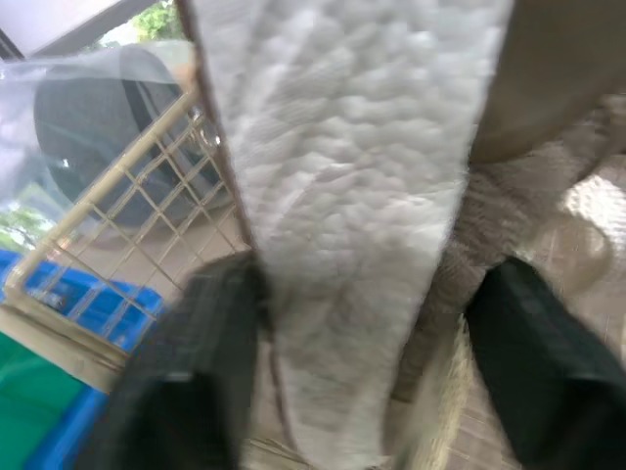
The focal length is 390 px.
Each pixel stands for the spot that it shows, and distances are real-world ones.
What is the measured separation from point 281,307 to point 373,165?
0.04 metres

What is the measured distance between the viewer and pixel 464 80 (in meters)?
0.06

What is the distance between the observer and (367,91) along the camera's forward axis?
0.06 m

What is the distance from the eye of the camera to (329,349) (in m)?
0.09

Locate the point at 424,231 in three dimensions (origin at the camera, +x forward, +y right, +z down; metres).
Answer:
(0.069, 0.020, -0.001)

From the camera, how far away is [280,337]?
8.5cm

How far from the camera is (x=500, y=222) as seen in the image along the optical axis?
7.3cm

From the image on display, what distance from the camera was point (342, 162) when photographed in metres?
0.07

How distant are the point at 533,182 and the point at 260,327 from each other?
0.06 metres

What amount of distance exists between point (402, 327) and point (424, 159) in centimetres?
3.4

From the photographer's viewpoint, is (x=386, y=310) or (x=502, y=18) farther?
(x=386, y=310)

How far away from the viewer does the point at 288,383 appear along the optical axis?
0.299ft

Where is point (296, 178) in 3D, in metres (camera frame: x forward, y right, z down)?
(0.068, -0.003, -0.010)

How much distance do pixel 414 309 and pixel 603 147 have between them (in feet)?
0.17

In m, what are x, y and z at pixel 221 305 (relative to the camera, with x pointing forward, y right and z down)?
(0.066, -0.016, 0.012)

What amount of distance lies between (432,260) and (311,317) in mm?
28

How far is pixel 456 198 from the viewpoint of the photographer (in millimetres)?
67

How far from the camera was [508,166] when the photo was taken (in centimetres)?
7.2

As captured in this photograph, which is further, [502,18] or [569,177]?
[569,177]
